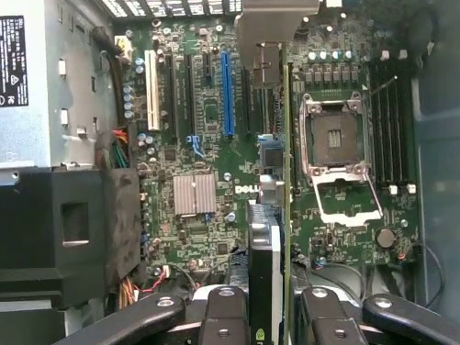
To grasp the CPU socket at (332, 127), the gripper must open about 7 cm.
